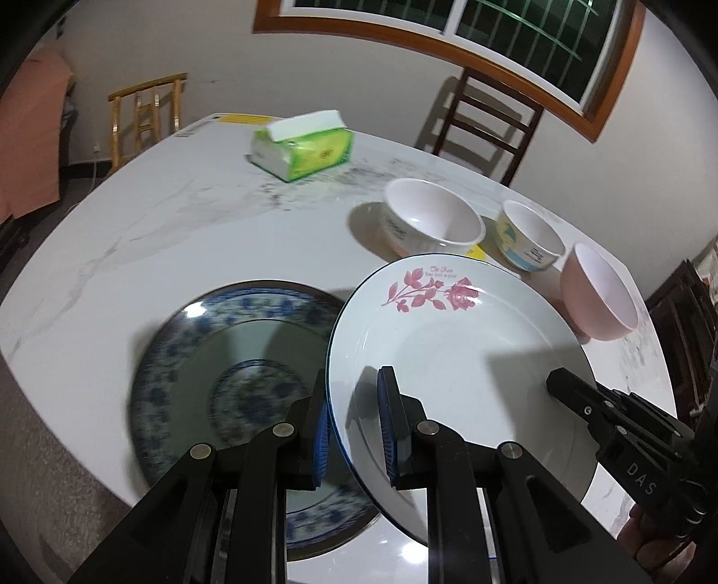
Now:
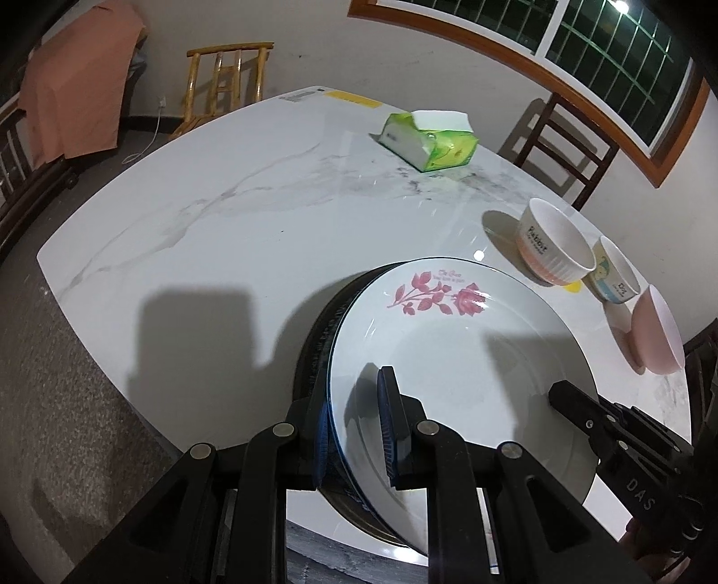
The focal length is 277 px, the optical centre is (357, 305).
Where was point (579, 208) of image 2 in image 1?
[508, 179]
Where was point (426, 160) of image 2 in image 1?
[289, 169]
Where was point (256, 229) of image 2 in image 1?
[126, 280]
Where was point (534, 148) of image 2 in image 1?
[453, 128]
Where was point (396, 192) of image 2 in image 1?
[253, 212]
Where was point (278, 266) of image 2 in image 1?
[137, 310]
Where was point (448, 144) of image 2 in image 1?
[308, 148]
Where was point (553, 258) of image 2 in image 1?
[414, 241]
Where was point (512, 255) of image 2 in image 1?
[382, 247]
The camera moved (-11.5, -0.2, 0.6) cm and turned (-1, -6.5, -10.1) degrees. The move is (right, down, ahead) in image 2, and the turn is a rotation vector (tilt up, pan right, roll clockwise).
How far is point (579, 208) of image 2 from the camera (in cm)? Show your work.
In image 1: (508, 179)
Lens distortion: too large to triangulate
Estimated depth ~ 80.6 cm
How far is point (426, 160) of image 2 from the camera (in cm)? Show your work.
In image 1: (289, 169)
Lens distortion: too large to triangulate
Estimated depth ~ 33.1 cm
